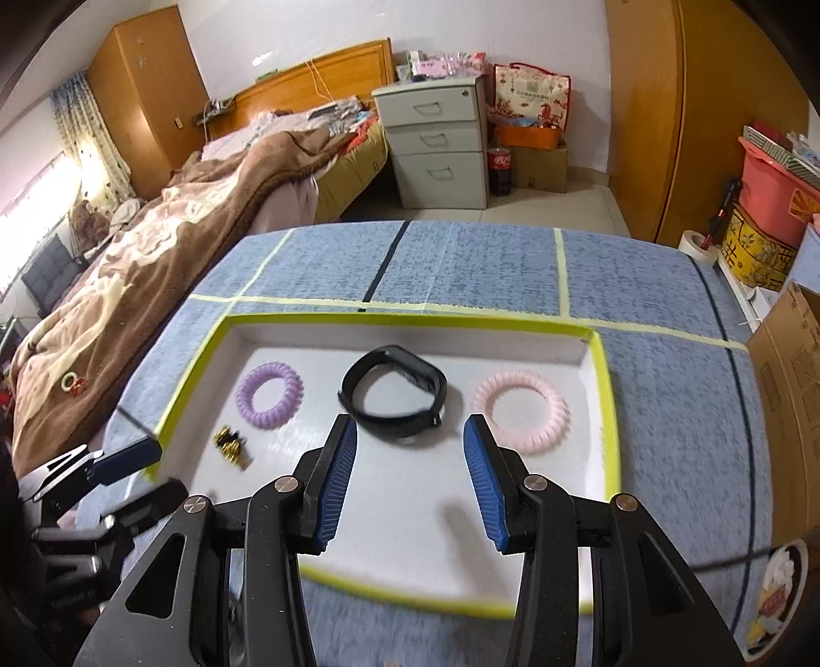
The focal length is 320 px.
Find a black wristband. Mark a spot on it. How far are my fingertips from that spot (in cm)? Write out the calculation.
Where the fingertips would meet: at (410, 432), depth ≈ 12.9 cm
Black wristband: at (423, 373), depth ≈ 18.2 cm
Ahead = object depth - fingertip depth = 18.2 - 12.9 = 5.3 cm
Right of the fingertips ≈ 0.8 cm
Down from the fingertips ≈ -2.0 cm
Total distance = sqrt(ahead^2 + right^2 + down^2) = sqrt(5.3^2 + 0.8^2 + (-2.0)^2) = 5.7 cm
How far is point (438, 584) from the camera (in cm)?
12.2
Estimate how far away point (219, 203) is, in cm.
78.3
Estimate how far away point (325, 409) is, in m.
0.198
